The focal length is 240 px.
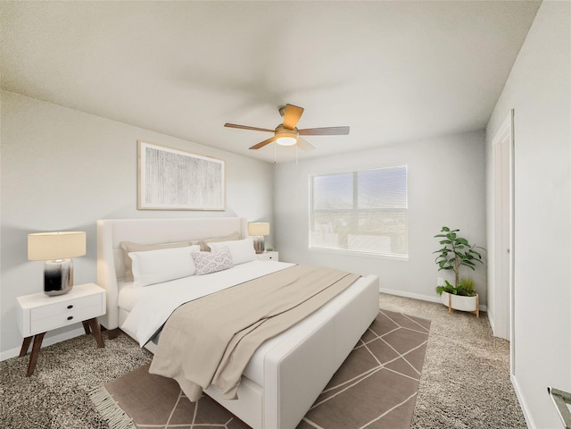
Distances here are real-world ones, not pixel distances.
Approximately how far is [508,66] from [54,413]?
4.25m

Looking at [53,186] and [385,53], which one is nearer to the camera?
[385,53]

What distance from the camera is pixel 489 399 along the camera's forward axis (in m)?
1.73

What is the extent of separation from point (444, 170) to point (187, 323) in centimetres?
394

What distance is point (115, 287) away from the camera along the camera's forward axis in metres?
2.62

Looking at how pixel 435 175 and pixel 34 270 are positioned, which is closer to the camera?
pixel 34 270

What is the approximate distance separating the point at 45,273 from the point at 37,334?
53 cm

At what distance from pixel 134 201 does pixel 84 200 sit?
1.73ft

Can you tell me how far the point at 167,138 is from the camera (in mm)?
3492

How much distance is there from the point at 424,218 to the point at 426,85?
2.22 m

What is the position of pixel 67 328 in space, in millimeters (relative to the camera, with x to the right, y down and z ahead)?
(-2389, 1246, 2586)

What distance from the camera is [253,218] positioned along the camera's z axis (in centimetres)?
496

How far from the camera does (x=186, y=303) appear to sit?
6.64 ft

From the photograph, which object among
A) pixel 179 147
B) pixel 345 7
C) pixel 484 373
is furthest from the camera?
pixel 179 147

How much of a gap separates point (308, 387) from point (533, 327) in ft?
4.83

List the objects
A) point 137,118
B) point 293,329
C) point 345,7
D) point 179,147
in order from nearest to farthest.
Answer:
point 345,7 → point 293,329 → point 137,118 → point 179,147

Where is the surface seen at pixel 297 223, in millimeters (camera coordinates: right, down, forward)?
(263, 205, 5156)

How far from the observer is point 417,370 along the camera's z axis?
80.9 inches

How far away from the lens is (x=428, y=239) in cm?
375

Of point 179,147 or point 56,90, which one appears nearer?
point 56,90

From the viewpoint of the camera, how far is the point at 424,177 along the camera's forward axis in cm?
378

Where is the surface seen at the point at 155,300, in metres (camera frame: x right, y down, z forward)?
(-1.17, 0.78, 2.13)

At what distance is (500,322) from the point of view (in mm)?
2590
